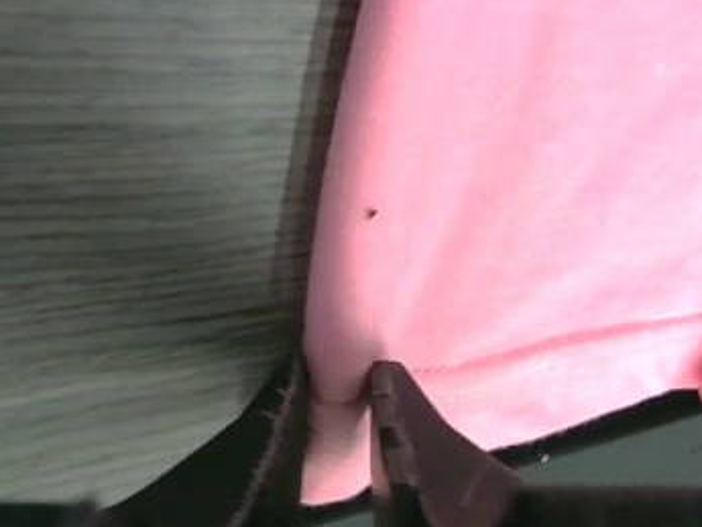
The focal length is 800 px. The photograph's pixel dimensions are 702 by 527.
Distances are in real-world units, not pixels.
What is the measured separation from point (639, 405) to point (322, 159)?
136 mm

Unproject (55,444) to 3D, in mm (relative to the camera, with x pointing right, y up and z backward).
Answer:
(-49, -30, -133)

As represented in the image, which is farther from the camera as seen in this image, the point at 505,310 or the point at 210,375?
the point at 505,310

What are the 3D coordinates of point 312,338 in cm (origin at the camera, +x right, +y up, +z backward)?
(-0.7, -1.4, -14.3)

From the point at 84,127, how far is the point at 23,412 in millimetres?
48

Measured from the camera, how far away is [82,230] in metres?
0.12

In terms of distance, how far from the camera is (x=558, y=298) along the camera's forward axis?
0.550ft

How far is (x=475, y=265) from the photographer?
0.496ft

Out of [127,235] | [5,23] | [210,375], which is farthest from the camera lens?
[210,375]

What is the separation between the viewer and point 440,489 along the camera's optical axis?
0.08m

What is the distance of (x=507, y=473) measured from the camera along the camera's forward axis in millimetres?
92

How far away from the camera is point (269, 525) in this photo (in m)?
0.08

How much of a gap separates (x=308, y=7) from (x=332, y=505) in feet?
0.36

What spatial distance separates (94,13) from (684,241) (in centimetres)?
13.7

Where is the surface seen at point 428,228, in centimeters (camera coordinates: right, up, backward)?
(1.4, 0.6, -14.1)

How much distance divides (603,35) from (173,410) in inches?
3.94

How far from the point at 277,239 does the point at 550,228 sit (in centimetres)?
5.7

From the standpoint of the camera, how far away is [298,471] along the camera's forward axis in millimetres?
124

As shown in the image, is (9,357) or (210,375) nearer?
(9,357)

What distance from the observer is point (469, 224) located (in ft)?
0.48

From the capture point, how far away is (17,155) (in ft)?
0.35

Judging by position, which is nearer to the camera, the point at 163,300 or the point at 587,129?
the point at 163,300

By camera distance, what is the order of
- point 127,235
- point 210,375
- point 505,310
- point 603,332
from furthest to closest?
point 603,332 → point 505,310 → point 210,375 → point 127,235
